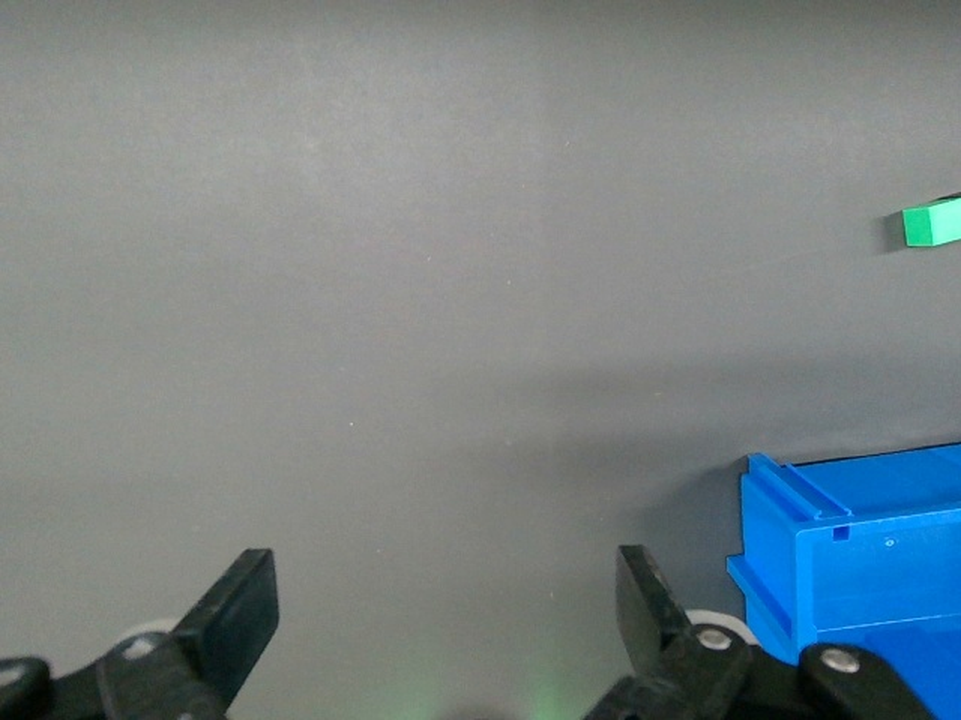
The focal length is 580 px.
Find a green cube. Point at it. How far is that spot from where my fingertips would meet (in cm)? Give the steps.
Where the fingertips would meet: at (448, 586), depth ≈ 16.4 cm
Green cube: at (933, 224), depth ≈ 51.1 cm
Forward = object depth - fingertip depth = 51.1 - 16.4 = 34.7 cm
Right of the fingertips ≈ 40.8 cm
Down from the fingertips ≈ -18.8 cm
Distance = sqrt(forward^2 + right^2 + down^2) = sqrt(34.7^2 + 40.8^2 + (-18.8)^2) = 56.8 cm
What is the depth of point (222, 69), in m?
0.513
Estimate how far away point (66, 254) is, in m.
0.550
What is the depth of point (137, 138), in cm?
52.6
